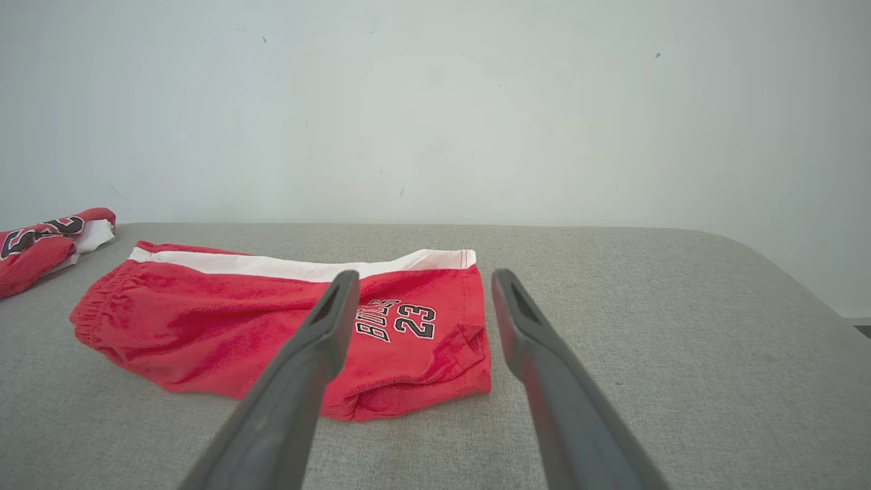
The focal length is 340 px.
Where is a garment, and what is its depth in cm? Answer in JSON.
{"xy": [192, 315], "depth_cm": 22.6}
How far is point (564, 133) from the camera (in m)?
0.498
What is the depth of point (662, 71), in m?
0.448
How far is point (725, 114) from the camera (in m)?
0.463
